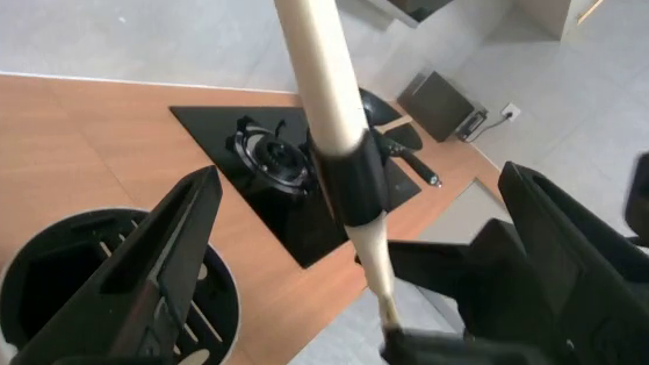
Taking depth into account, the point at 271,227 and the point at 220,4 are 40.7 cm apart.
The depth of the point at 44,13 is 51.7 cm.
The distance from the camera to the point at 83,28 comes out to 56.4 cm.
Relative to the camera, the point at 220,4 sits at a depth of 68.5 cm.
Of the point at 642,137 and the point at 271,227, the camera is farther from the point at 642,137.
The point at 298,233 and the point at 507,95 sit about 151.7 cm from each other.
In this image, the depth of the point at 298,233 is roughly 70.0 cm.
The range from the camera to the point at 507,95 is 179.1 cm.
